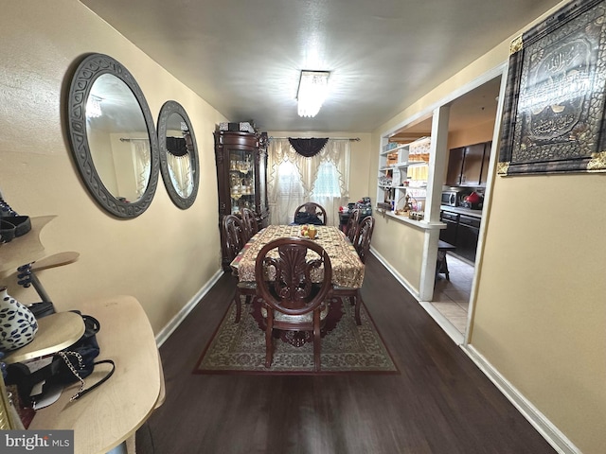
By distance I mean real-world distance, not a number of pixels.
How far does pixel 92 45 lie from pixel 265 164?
2879 millimetres

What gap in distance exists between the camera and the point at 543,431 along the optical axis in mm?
1280

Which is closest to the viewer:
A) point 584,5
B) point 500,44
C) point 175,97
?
point 584,5

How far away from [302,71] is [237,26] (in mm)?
710

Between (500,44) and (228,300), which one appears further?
(228,300)

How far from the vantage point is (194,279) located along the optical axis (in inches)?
103

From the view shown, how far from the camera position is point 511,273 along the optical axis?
5.00 feet

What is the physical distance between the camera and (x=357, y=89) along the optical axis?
2434 mm

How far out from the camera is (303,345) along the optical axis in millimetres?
1942

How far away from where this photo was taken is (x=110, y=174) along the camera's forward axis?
146 cm

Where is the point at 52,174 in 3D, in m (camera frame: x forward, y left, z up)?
(1.13, 1.19, 0.25)

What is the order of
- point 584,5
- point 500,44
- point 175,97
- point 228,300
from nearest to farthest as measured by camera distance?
point 584,5 < point 500,44 < point 175,97 < point 228,300

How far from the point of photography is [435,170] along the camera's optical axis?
2.48 meters

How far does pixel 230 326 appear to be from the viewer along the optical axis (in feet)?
7.18

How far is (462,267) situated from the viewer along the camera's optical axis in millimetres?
3836

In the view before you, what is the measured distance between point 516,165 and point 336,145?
3.36 metres

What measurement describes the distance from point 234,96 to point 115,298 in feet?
7.74

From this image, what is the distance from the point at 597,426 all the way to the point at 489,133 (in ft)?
13.3

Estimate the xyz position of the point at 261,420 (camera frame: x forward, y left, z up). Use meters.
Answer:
(1.35, 0.23, -1.10)

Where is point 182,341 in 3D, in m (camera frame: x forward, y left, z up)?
(1.99, 1.01, -0.96)

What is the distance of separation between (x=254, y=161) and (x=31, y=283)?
9.35 feet

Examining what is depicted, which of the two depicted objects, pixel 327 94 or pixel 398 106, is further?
pixel 398 106

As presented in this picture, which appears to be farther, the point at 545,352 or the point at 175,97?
the point at 175,97
